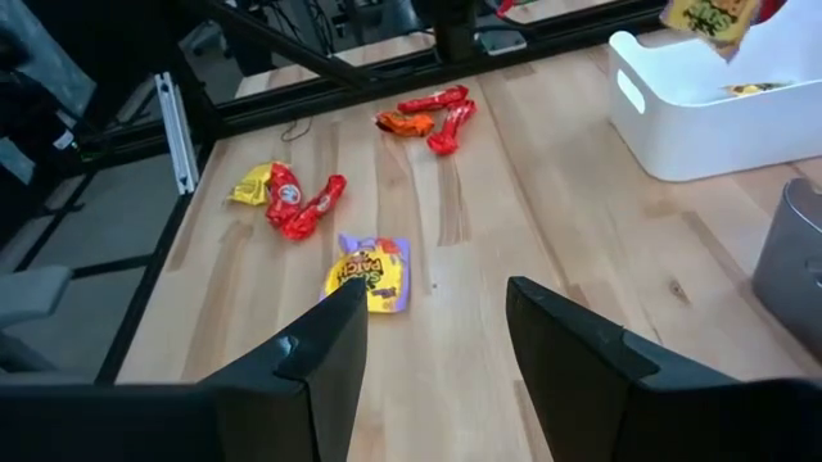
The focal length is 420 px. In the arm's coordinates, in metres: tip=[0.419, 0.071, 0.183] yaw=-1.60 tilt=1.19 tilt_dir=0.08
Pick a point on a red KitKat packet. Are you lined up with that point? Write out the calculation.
Red KitKat packet: at (301, 226)
Going straight down, the gripper lands: below the picture
Error right in the picture ≈ -0.161 m
Error up in the picture ≈ 0.230 m
Picture right, in the arm's axes = (cos(yaw), sin(yaw)) = (cos(-1.60), sin(-1.60)) = (-0.029, -1.000)
Picture up, in the arm's axes = (-sin(yaw), cos(yaw)) = (1.000, -0.029)
Move = error right × picture right + error up × picture up = -0.161 × (-0.029, -1.000) + 0.230 × (1.000, -0.029) = (0.235, 0.154) m
Target = tip + move = (0.419, 0.071) + (0.235, 0.154) = (0.654, 0.225) m
Length of the move = √(0.235² + 0.154²) = 0.281 m
Lined up (within 0.02 m)? 0.281 ≥ 0.02, so no
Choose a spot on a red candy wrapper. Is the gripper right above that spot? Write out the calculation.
Red candy wrapper: at (455, 94)
Going straight down, the gripper lands: below the picture
Error right in the picture ≈ 0.007 m
Error up in the picture ≈ 0.407 m
Picture right, in the arm's axes = (cos(yaw), sin(yaw)) = (cos(-1.60), sin(-1.60)) = (-0.029, -1.000)
Picture up, in the arm's axes = (-sin(yaw), cos(yaw)) = (1.000, -0.029)
Move = error right × picture right + error up × picture up = 0.007 × (-0.029, -1.000) + 0.407 × (1.000, -0.029) = (0.407, -0.019) m
Target = tip + move = (0.419, 0.071) + (0.407, -0.019) = (0.826, 0.052) m
Length of the move = √(0.407² + (-0.019)²) = 0.407 m
Lined up (within 0.02 m)? 0.407 ≥ 0.02, so no
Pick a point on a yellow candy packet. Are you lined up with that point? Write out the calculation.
Yellow candy packet: at (249, 193)
Going straight down, the gripper lands: below the picture
Error right in the picture ≈ -0.234 m
Error up in the picture ≈ 0.297 m
Picture right, in the arm's axes = (cos(yaw), sin(yaw)) = (cos(-1.60), sin(-1.60)) = (-0.029, -1.000)
Picture up, in the arm's axes = (-sin(yaw), cos(yaw)) = (1.000, -0.029)
Move = error right × picture right + error up × picture up = -0.234 × (-0.029, -1.000) + 0.297 × (1.000, -0.029) = (0.304, 0.225) m
Target = tip + move = (0.419, 0.071) + (0.304, 0.225) = (0.723, 0.296) m
Length of the move = √(0.304² + 0.225²) = 0.378 m
Lined up (within 0.02 m)? 0.378 ≥ 0.02, so no
